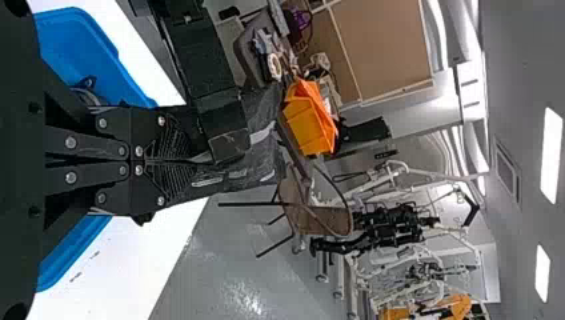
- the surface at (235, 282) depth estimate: 195.0 cm
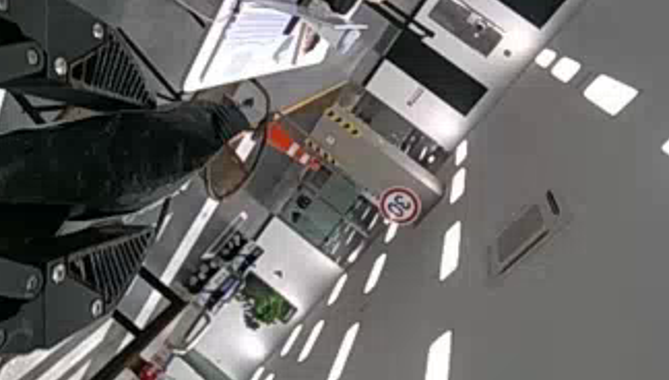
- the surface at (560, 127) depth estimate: 536.0 cm
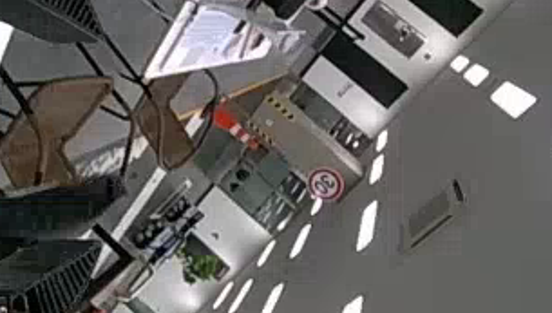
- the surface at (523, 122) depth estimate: 413.8 cm
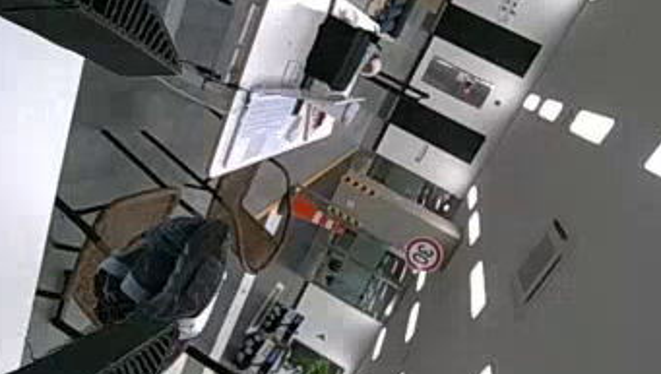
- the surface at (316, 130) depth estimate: 195.1 cm
